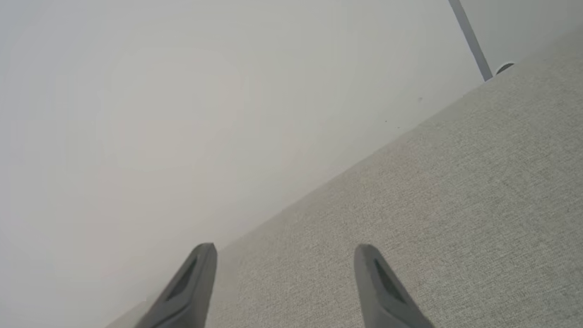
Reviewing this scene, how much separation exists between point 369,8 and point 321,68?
0.371 ft

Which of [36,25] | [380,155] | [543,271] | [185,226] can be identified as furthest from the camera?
[185,226]

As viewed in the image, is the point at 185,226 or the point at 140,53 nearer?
the point at 140,53

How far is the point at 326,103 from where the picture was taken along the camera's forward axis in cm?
62.1

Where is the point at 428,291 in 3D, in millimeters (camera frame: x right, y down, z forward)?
(89, 82, 221)

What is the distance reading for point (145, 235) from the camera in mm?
716

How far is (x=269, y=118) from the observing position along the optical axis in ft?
2.06

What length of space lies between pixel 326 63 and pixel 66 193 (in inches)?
21.83

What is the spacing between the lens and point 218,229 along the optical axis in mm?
713

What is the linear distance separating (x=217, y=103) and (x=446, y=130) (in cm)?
39.0

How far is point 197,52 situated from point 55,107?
0.27 meters

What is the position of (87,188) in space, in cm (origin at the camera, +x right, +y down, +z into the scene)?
(-39.8, 4.8, 66.9)

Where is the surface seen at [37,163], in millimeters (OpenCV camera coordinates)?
(-480, -1, 643)

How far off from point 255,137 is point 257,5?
0.21 m

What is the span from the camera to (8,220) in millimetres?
691

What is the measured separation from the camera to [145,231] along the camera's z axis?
2.339 feet

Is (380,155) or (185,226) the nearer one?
(380,155)

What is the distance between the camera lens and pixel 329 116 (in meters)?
0.63

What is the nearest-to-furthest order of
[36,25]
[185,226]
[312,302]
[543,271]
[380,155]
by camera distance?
1. [543,271]
2. [312,302]
3. [380,155]
4. [36,25]
5. [185,226]

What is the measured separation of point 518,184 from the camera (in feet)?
0.81

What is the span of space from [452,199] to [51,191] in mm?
716

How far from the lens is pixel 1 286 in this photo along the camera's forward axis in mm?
766
